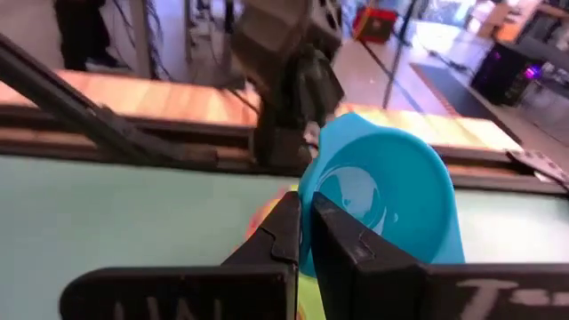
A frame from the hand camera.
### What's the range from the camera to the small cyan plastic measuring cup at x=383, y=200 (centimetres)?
13.2 centimetres.

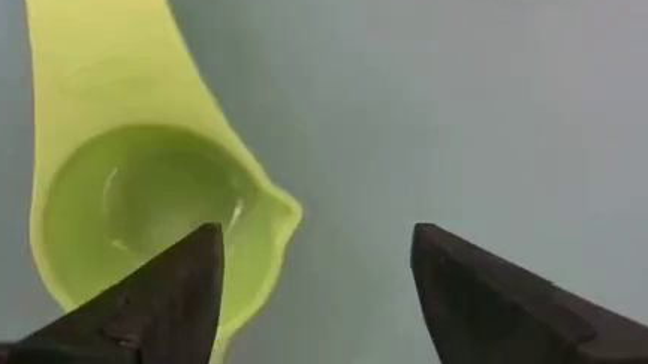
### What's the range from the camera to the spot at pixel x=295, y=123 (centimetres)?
15.9 centimetres.

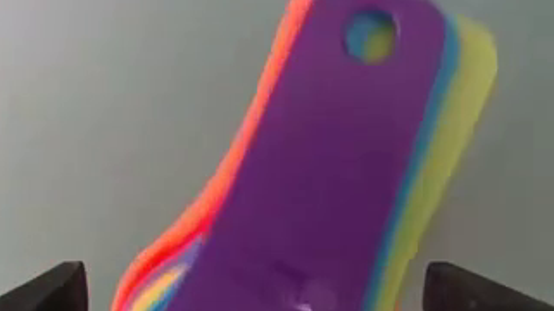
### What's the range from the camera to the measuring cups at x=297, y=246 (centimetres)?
13.1 centimetres.

